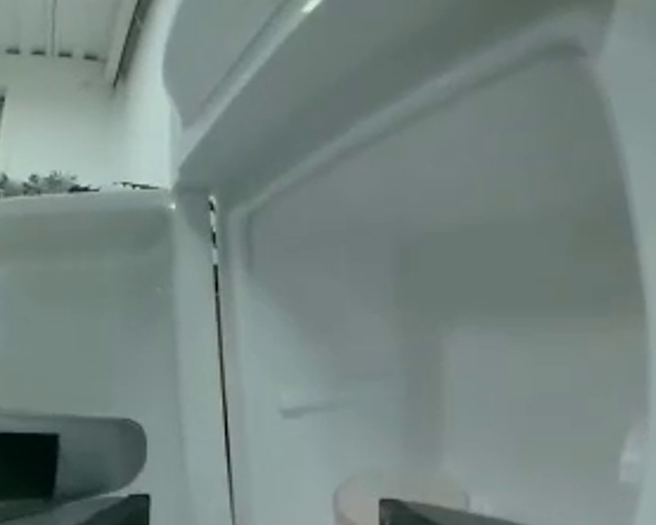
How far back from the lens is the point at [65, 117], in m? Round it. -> 2.54 metres, roughly.
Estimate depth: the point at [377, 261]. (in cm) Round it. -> That's 33 centimetres.
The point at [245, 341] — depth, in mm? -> About 247 millimetres from the camera.
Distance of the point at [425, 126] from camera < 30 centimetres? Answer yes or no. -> Yes.
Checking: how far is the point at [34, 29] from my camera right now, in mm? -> Depth: 2211 millimetres.
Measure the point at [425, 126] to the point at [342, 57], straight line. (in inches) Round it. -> It's about 2 inches.
